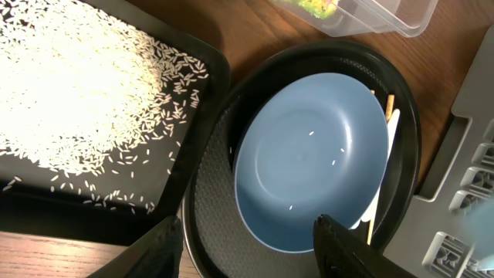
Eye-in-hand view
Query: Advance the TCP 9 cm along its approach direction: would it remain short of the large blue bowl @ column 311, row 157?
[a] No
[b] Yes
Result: b
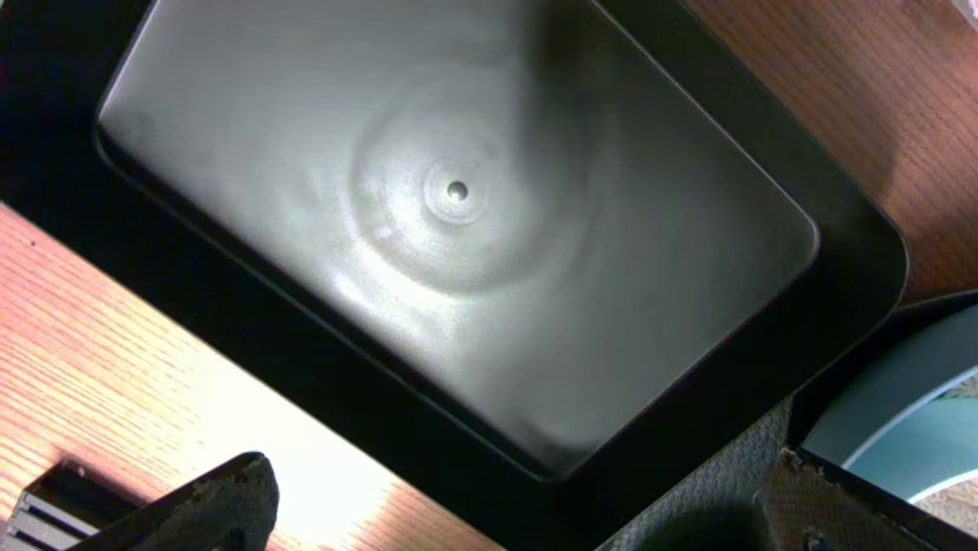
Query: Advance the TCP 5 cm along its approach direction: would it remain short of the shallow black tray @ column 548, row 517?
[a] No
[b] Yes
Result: b
